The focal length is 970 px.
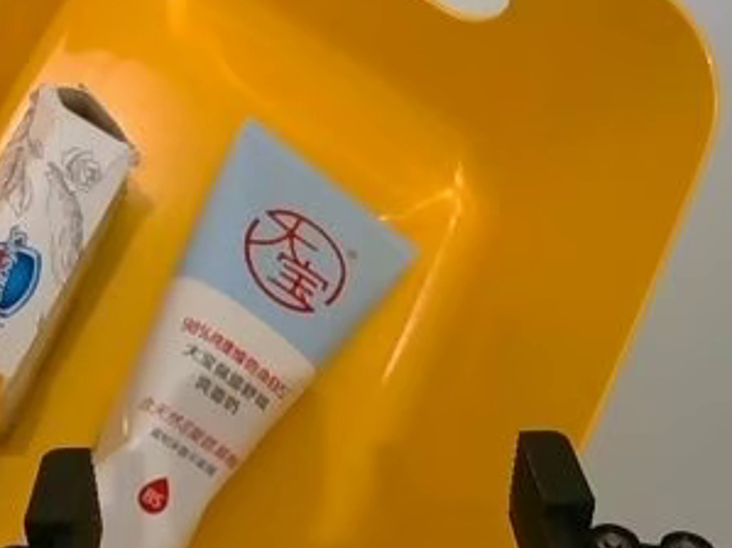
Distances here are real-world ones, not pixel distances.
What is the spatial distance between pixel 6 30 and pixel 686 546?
25.0cm

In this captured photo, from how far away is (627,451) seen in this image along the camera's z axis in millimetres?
380

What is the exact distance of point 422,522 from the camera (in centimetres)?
30.0

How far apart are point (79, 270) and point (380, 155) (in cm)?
13.4

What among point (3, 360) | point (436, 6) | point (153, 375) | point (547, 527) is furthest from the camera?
point (436, 6)

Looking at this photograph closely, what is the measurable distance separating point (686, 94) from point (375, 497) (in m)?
0.16

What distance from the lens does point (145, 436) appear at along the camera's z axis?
27.0cm

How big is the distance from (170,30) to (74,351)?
113 mm

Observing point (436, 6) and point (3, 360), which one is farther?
point (436, 6)

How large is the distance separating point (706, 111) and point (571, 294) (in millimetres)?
62

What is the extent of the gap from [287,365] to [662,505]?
177 millimetres

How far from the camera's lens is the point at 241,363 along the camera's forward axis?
0.930 feet

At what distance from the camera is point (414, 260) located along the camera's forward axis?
0.35 metres

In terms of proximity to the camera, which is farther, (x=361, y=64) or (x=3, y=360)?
(x=361, y=64)

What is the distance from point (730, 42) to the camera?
1.330ft

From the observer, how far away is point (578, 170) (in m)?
0.32

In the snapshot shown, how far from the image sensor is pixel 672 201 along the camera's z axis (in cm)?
26.4

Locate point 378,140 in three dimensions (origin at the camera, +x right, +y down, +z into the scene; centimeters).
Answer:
(0.4, -4.7, 35.2)

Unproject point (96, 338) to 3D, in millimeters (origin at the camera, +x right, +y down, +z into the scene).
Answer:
(-89, 21, 312)

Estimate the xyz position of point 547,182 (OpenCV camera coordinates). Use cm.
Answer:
(6.0, -3.0, 33.4)

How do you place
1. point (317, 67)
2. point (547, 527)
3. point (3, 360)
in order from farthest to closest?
1. point (317, 67)
2. point (3, 360)
3. point (547, 527)

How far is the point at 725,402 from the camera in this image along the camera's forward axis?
1.298 feet
